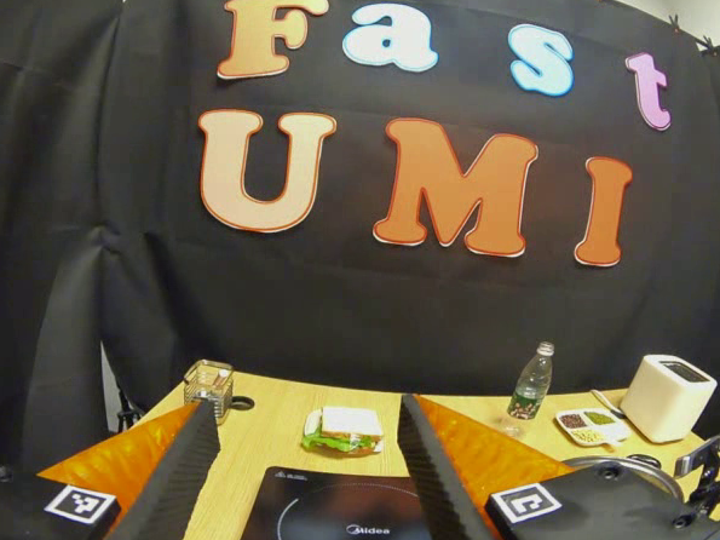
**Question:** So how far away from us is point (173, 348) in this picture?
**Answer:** Around 101.1 cm

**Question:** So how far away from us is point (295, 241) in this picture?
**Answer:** Around 90.9 cm

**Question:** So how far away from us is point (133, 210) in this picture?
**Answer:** Around 86.7 cm

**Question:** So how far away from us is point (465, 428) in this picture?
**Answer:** Around 12.3 cm

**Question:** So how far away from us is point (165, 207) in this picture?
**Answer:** Around 90.4 cm

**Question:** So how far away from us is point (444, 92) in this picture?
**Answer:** Around 82.8 cm

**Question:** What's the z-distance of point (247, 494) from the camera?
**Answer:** Around 45.8 cm

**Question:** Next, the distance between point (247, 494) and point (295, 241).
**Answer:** Around 63.8 cm

